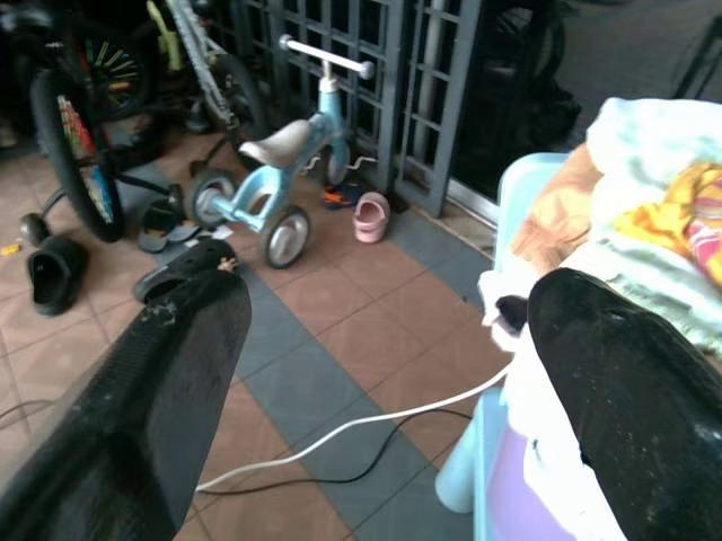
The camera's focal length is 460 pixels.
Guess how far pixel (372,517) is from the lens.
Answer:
83 cm
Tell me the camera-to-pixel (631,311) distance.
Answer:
8 cm
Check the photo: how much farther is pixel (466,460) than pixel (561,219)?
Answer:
38 cm
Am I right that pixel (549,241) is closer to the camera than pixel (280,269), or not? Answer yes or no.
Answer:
Yes
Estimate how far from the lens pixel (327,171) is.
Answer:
139 cm
